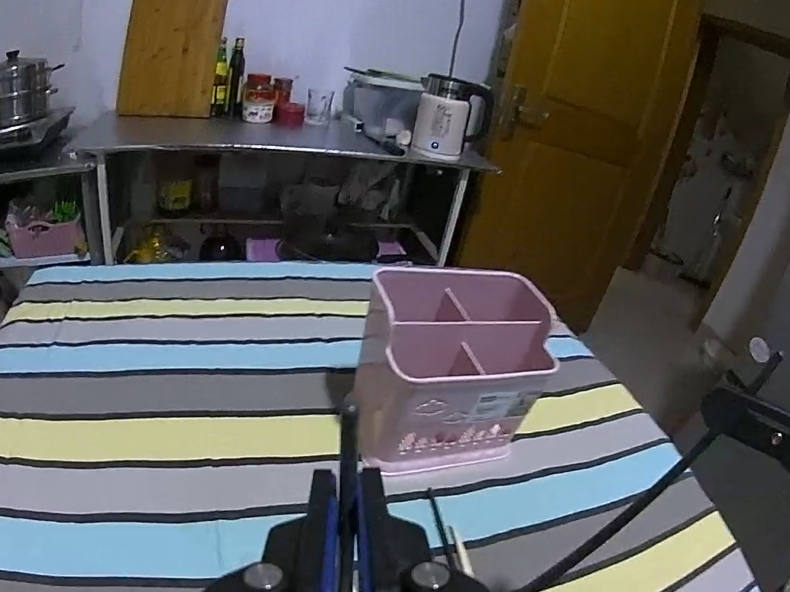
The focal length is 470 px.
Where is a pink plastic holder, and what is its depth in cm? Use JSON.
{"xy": [454, 362], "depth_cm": 37.5}
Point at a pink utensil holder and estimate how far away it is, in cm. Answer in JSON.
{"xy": [37, 237], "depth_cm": 103.0}
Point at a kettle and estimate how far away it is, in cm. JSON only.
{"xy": [445, 121], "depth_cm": 112.3}
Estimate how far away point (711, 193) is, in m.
2.668
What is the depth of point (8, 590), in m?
0.234
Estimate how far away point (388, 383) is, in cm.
33.5
